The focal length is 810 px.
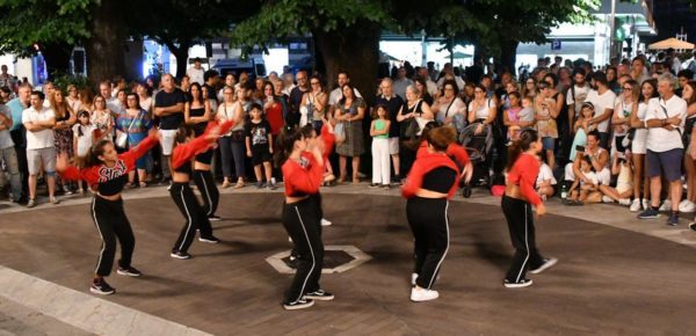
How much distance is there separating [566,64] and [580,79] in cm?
1090

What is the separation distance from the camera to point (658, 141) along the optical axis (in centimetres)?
1110

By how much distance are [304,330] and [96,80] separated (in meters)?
12.6

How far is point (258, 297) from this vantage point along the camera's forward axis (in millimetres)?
7961

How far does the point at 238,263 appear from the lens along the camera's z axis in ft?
30.6

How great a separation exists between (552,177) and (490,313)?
233 inches

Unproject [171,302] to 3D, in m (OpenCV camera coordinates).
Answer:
(-1.71, 1.31, 7.85)

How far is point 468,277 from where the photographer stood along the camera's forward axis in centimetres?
852

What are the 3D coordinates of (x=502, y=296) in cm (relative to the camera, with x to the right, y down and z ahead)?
(149, 123, 780)

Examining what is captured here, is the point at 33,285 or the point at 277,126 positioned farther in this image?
the point at 277,126

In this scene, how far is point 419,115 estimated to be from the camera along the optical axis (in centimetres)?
1355

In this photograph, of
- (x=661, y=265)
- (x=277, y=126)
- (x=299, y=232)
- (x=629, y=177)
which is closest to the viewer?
(x=299, y=232)

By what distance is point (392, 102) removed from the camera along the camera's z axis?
46.5 ft

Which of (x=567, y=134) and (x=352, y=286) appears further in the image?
(x=567, y=134)

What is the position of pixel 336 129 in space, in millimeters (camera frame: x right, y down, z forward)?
(-194, -684, 14266)

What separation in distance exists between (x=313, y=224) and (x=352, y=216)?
4.48 meters

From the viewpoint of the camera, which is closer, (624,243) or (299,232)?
(299,232)

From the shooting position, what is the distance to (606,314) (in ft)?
23.6

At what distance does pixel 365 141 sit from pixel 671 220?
6131 mm

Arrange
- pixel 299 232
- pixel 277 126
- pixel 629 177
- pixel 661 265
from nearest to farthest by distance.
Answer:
pixel 299 232 → pixel 661 265 → pixel 629 177 → pixel 277 126

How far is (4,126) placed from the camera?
42.1 ft

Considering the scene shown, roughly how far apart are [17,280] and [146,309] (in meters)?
1.99

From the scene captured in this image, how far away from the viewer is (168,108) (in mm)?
14461
